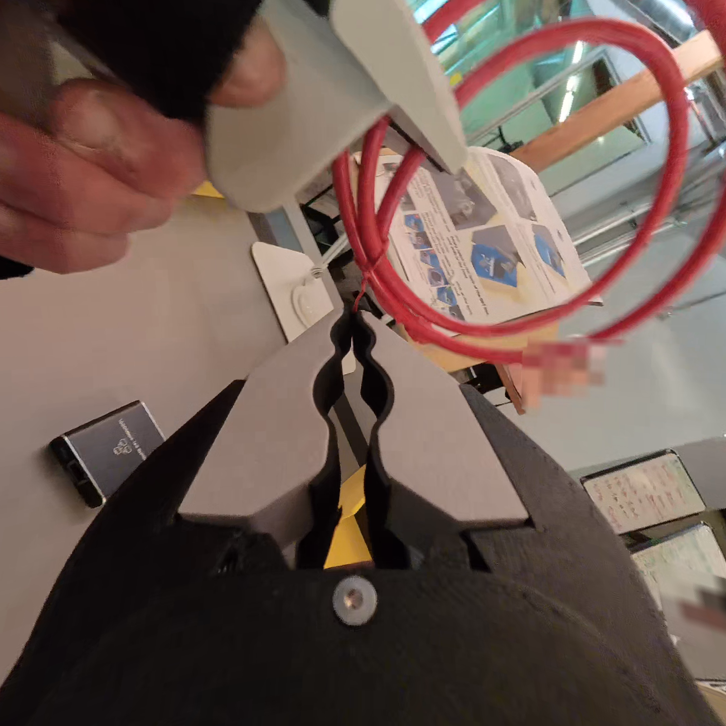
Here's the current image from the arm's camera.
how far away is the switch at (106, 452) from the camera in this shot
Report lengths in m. 0.248 m
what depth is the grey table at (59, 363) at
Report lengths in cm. 25.9 cm
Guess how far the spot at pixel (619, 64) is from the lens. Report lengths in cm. 309.0 cm
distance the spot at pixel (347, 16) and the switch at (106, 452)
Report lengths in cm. 28.0 cm
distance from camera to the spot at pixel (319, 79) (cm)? 8.3 cm
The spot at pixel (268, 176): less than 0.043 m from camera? no
